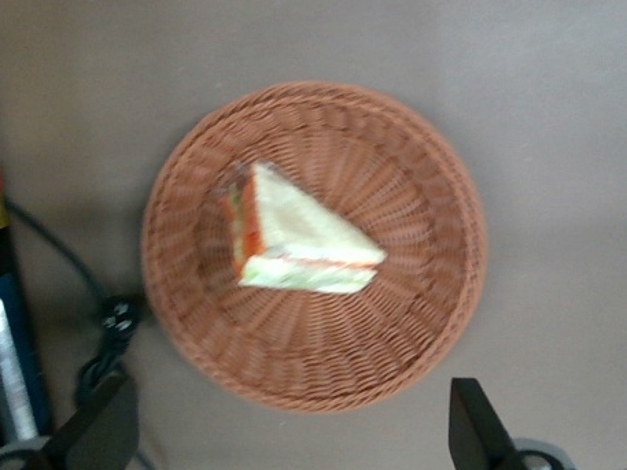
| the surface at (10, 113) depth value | 492 millimeters |
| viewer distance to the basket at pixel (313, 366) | 521 millimeters |
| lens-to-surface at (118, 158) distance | 500 millimeters |
